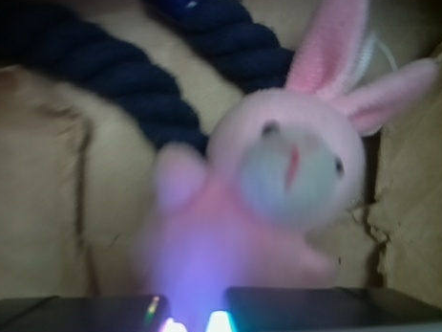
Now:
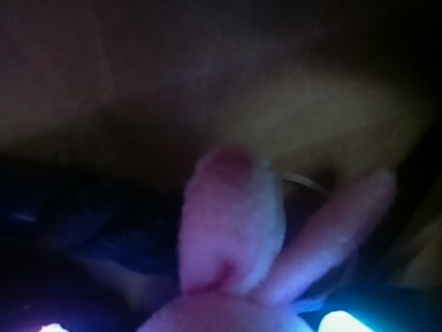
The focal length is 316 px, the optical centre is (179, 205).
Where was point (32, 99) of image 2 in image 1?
out of view
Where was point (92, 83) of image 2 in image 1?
out of view
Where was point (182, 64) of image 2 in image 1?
out of view
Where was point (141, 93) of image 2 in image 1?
out of view
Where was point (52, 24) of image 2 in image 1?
out of view
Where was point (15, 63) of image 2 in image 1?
out of view
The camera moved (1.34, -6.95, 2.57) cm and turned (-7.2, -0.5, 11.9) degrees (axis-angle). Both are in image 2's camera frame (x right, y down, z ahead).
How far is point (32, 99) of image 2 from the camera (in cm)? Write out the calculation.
Match in image 1: out of view, so can't triangulate
Estimated depth ≈ 4.8 cm
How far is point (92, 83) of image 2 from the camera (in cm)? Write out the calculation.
Match in image 1: out of view, so can't triangulate
Estimated depth ≈ 4.9 cm
